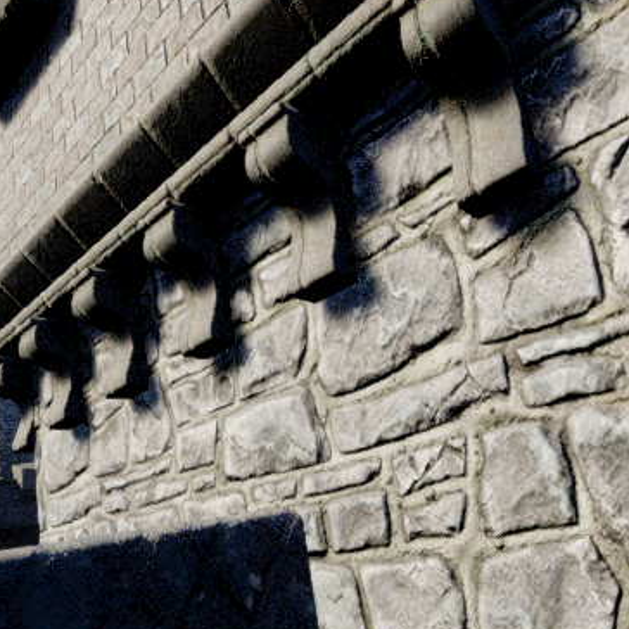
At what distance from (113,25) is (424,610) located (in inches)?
158

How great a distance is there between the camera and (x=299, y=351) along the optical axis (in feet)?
9.89

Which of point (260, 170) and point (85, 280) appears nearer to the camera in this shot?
point (260, 170)

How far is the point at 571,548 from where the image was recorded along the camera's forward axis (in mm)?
1790

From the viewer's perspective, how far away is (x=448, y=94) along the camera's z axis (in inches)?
93.8

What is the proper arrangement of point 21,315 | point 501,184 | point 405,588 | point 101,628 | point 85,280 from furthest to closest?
point 21,315 > point 85,280 > point 405,588 > point 501,184 > point 101,628

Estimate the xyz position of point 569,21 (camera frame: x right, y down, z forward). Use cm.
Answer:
(98, -110, 218)

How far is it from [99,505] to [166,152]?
2655 millimetres

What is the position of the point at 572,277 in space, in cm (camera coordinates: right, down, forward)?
(97, -14, 198)

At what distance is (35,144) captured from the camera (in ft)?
16.3

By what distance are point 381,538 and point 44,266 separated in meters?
3.54

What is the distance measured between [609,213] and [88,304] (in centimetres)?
340

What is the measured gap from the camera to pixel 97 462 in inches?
178

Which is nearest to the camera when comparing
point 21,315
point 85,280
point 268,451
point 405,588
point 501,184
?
point 501,184

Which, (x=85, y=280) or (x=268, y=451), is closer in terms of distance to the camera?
(x=268, y=451)

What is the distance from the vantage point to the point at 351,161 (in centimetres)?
294

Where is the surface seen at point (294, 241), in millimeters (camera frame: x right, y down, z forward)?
(-78, -355, 3020)

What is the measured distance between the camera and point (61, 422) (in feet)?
15.3

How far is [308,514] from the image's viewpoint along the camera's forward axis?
2.79m

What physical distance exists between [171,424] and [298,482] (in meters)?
1.27

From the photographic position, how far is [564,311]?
77.9 inches

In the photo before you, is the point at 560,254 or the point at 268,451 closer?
the point at 560,254

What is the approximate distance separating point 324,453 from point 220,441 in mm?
888
